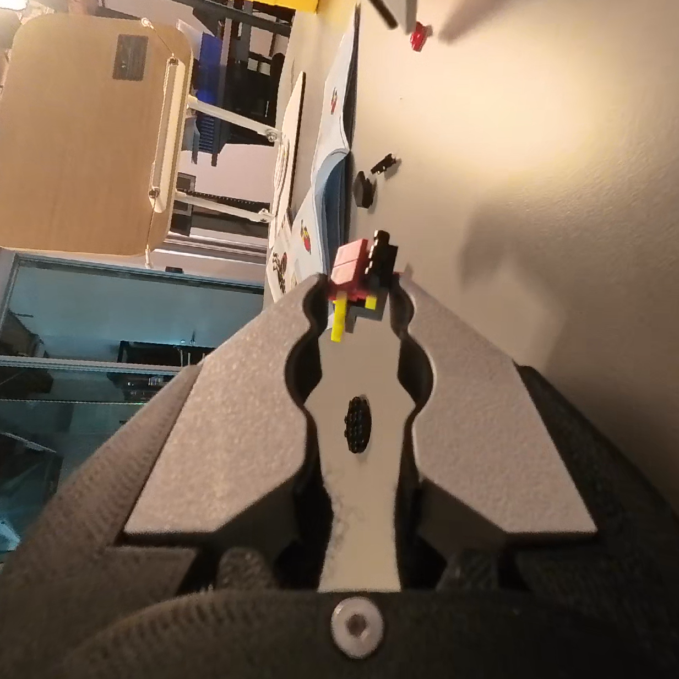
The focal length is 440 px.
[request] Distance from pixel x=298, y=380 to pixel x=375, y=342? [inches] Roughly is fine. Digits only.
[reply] 6
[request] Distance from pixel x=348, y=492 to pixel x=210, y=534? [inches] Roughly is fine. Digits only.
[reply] 8
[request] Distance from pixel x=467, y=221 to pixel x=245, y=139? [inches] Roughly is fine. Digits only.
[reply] 132
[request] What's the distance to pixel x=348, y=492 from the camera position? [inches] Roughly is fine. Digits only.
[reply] 10
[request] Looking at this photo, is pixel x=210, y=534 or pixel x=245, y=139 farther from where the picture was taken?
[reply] pixel x=245, y=139
